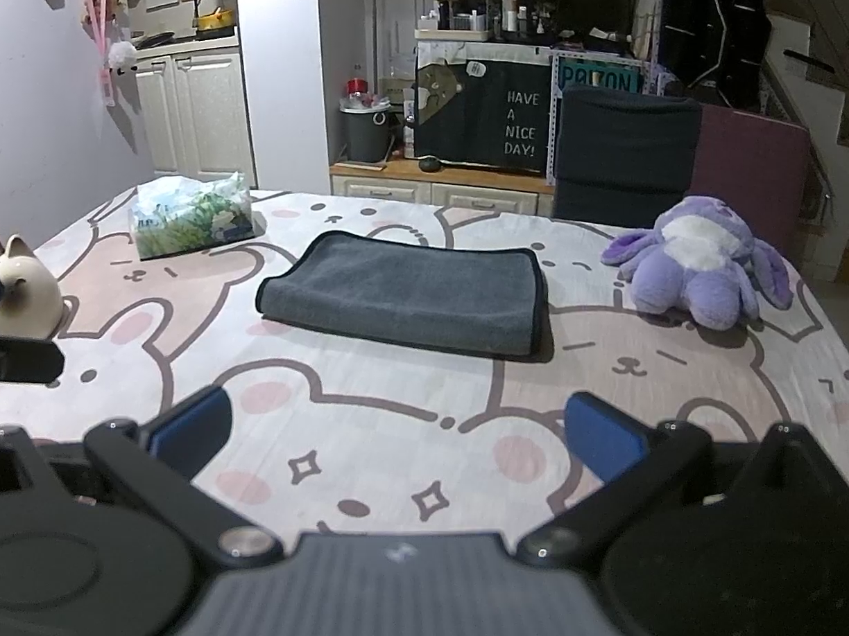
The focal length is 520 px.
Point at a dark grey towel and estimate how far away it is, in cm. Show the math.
Position in the image: (454, 300)
Edges: (267, 279), (546, 306)
Size in pixels = √((546 − 267)² + (306 − 279)²) = 280 px
True size ≈ 30.6 cm
Depth = focal length × true size / size in pixels = 520 × 30.6 / 280 = 56.8 cm
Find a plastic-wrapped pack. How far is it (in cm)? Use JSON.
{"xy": [177, 215], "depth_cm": 67.1}
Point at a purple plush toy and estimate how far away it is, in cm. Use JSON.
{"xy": [697, 259], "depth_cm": 51.6}
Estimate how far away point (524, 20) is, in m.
1.984
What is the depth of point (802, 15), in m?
1.446
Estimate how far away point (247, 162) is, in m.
2.655
